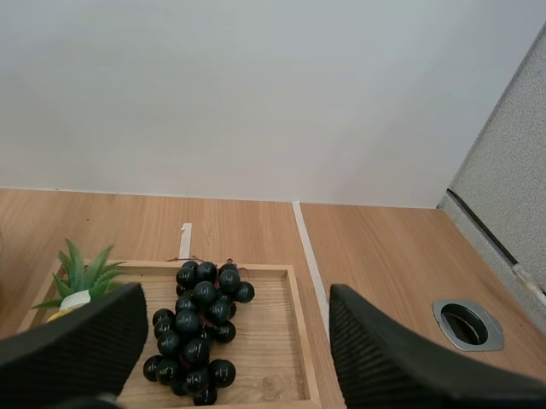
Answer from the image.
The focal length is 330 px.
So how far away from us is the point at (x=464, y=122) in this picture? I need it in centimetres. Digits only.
47.9
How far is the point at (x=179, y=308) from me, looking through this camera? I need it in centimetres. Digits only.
29.9
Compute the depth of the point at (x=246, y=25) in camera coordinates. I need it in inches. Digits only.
14.0
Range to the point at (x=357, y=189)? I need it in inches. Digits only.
21.0
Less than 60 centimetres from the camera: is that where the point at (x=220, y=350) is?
yes
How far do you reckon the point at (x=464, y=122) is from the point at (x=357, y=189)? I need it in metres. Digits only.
0.181
